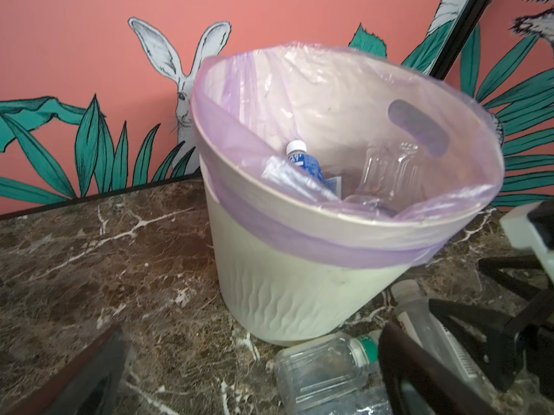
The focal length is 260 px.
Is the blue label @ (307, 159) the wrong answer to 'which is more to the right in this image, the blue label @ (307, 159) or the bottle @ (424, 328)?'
yes
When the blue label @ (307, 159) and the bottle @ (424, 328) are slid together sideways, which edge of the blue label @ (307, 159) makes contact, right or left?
right
